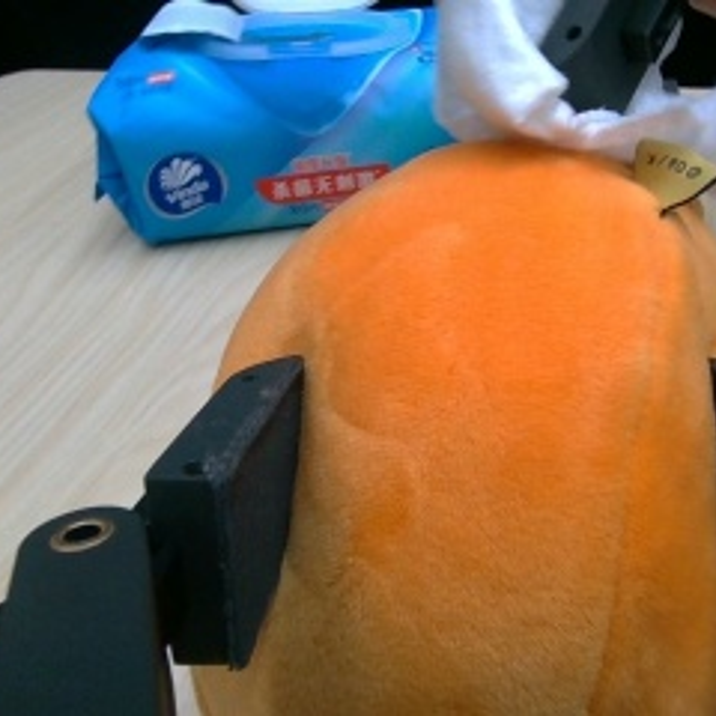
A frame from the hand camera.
**What's the as-the-crow-flies distance from the plush toy at 502,305 to the small paper tag at 675,171?**
About 1.9 in

**between the small paper tag at 675,171 and the plush toy which is further from camera**
The small paper tag

**From the camera, how far is the white tissue at 499,93?**
About 4.0 in

**Give your best guess for how wide the small paper tag at 675,171 is.**
About 0.4 in

